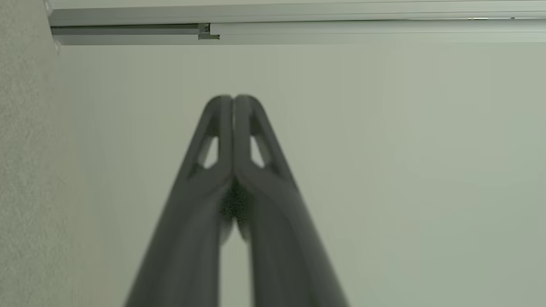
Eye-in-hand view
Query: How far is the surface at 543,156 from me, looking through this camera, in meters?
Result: Roughly 0.89 m
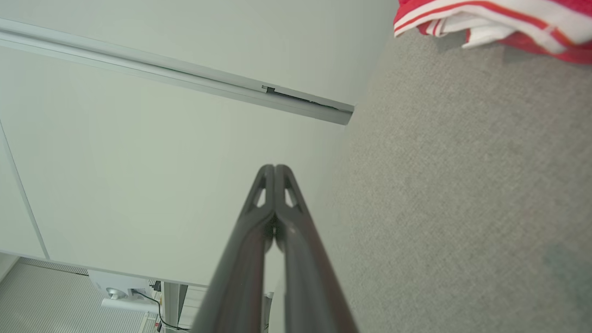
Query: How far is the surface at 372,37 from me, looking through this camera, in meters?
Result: Roughly 0.63 m
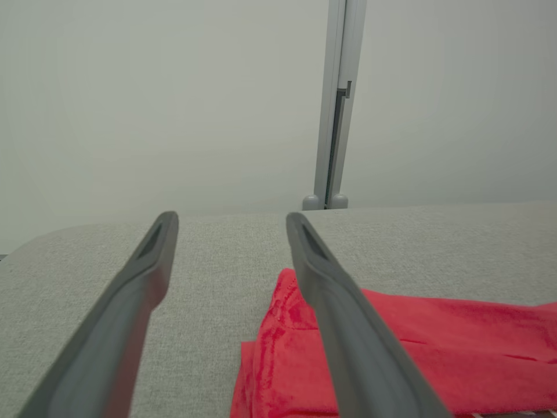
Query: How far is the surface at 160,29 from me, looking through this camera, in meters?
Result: Roughly 0.52 m
